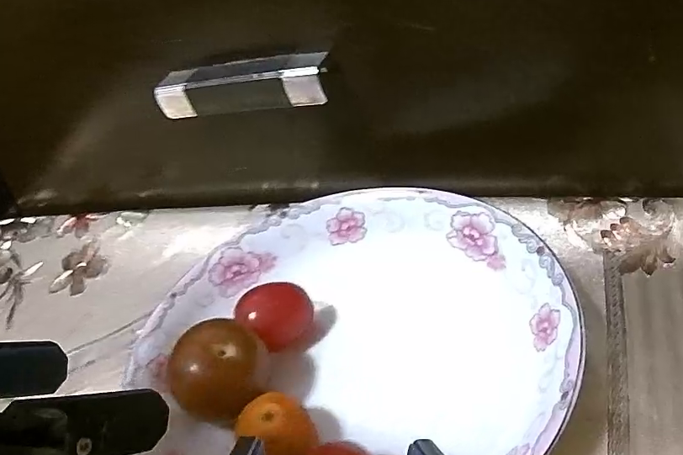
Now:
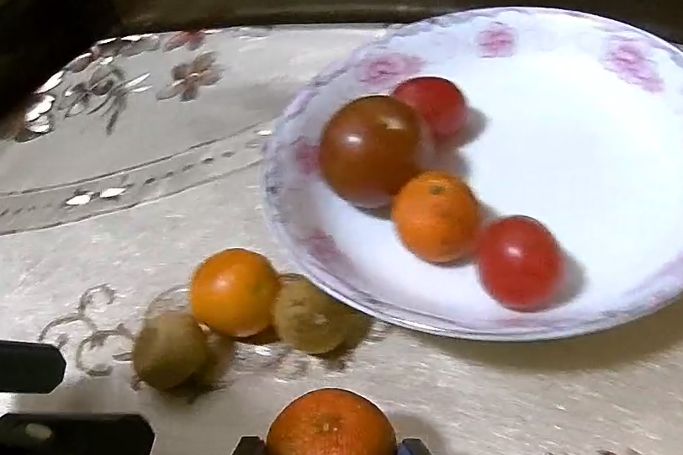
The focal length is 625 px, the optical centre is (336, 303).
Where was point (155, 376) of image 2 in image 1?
out of view
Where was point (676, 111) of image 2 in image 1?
[518, 290]
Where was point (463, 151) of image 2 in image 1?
[309, 353]
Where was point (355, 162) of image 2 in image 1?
[196, 389]
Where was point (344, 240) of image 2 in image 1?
out of view
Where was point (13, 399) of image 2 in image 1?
out of view
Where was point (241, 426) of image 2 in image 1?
out of view
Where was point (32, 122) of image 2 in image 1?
out of view
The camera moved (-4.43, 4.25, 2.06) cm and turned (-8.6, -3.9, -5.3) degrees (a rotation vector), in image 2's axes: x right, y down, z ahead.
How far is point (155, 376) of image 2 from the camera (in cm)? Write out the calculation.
In image 1: out of view, so can't triangulate
Depth by eye ≈ 20.5 cm
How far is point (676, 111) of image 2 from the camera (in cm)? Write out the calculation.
In image 1: (518, 290)
Lens distortion: too large to triangulate
Depth by eye ≈ 21.2 cm
